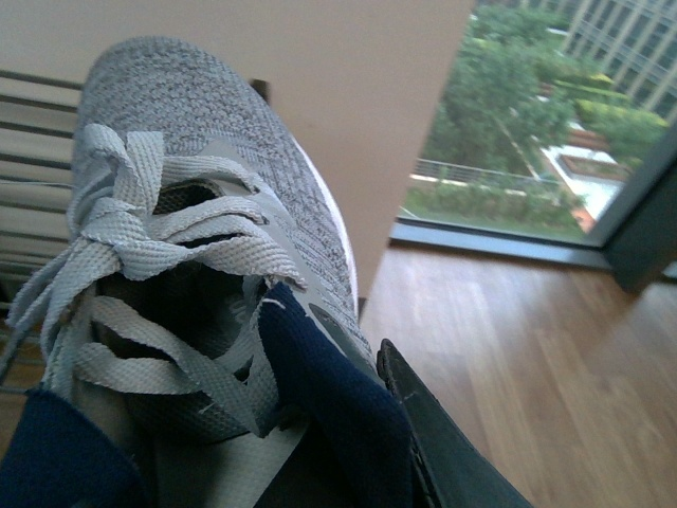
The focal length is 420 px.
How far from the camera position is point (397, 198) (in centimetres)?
67.3

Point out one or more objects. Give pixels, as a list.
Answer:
- shoe rack (33, 181)

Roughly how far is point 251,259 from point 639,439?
99.6cm

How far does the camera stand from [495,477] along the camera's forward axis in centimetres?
6.0

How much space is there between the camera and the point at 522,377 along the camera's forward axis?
0.882 m

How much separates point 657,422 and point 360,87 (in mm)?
874

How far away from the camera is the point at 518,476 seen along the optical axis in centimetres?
71.9

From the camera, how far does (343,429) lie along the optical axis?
66 mm

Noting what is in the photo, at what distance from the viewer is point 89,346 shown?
3.38 inches

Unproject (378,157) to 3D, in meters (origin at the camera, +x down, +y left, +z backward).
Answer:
(-0.150, -0.058, -0.620)

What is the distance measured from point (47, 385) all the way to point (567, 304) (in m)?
1.216

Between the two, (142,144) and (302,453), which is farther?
(142,144)

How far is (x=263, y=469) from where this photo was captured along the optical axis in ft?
0.276

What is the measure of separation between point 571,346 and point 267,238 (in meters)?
1.066

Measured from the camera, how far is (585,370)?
923mm

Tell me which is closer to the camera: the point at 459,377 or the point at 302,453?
the point at 302,453

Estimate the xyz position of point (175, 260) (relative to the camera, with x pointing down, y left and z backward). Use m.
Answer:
(0.000, 0.033, -0.084)

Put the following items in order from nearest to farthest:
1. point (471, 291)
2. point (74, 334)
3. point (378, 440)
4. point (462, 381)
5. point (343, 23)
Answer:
point (378, 440) < point (74, 334) < point (343, 23) < point (462, 381) < point (471, 291)
